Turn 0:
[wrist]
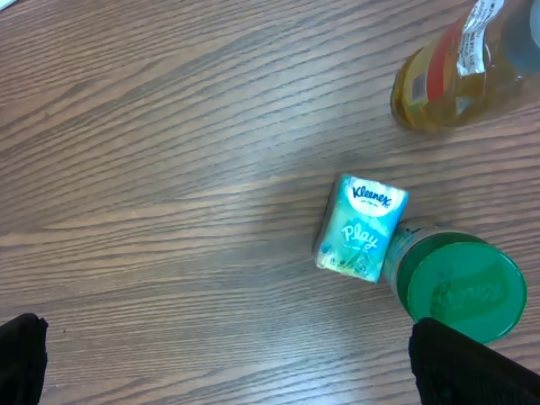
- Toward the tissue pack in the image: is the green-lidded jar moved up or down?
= up
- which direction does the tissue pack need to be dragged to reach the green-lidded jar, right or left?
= right
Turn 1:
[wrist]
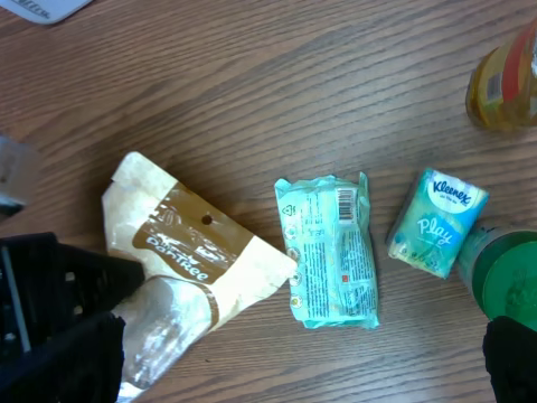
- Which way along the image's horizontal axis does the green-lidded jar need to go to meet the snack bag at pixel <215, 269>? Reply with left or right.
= left
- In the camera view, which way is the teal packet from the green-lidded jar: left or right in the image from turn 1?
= left
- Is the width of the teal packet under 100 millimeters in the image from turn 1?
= yes
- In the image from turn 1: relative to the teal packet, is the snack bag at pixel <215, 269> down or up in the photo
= down
